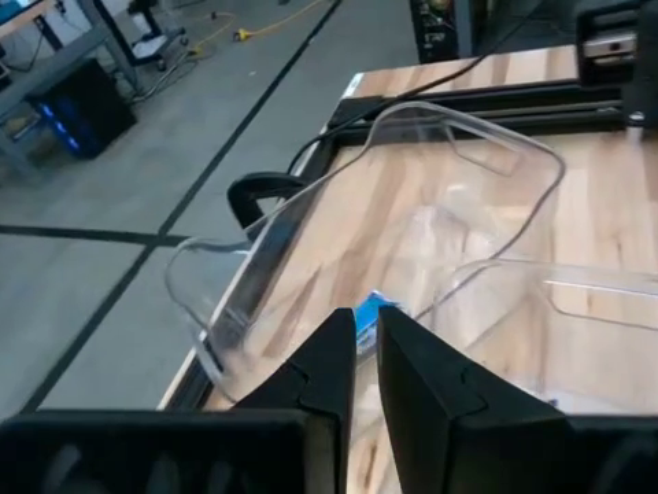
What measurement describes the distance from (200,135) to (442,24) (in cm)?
142.1

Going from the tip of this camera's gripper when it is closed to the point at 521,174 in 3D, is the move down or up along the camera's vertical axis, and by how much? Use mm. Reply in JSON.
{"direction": "up", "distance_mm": 89}

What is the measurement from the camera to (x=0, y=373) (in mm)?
1708

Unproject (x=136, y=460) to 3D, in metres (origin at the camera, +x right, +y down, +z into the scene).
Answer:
(-0.015, 0.017, 0.035)

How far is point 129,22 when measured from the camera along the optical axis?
3.671 metres

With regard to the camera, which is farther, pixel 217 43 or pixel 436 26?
pixel 217 43

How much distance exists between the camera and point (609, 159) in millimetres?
399

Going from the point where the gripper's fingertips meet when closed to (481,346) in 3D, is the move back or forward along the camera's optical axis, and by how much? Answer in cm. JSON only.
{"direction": "forward", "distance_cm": 20.9}

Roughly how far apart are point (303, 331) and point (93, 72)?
296.3 centimetres

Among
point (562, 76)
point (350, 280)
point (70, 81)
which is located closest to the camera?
point (350, 280)

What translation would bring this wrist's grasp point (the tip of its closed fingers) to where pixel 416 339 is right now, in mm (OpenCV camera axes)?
(7, -2, -25)

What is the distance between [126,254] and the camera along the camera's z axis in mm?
1990

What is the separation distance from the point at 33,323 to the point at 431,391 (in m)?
2.216

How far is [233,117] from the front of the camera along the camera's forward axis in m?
2.603

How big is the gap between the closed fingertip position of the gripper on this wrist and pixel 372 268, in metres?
0.293

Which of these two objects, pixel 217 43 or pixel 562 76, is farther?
pixel 217 43

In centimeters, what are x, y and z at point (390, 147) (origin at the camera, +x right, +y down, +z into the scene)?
(7.1, -11.5, 51.6)

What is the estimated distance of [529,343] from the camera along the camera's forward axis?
1.012ft

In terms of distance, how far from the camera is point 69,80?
258.3cm

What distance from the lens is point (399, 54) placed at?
8.238ft

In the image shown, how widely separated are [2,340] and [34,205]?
3.587 feet

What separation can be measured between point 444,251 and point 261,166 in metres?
1.842

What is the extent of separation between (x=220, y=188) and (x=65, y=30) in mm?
2002

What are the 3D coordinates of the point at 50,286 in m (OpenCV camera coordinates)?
(-1.274, 0.178, 2.004)

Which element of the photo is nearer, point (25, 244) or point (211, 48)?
point (25, 244)

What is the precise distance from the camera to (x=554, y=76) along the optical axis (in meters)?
0.504

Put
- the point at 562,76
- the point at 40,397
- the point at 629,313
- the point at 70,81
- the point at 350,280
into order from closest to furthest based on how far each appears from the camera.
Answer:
the point at 629,313
the point at 350,280
the point at 562,76
the point at 40,397
the point at 70,81
